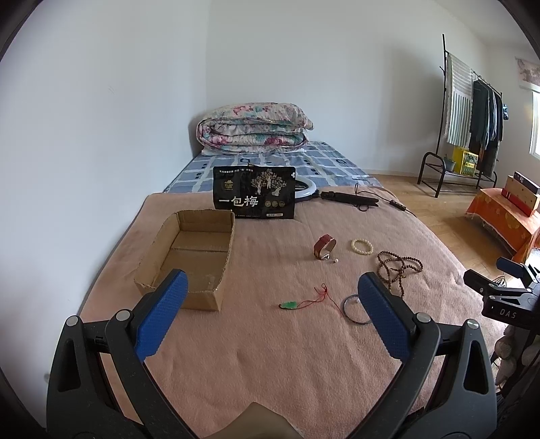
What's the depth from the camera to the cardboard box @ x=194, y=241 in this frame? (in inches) 19.6 inches.
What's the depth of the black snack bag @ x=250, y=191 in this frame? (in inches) 23.1 inches.
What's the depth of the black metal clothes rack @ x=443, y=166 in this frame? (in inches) 55.2 inches.
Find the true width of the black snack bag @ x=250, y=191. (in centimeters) 14.8 centimeters.
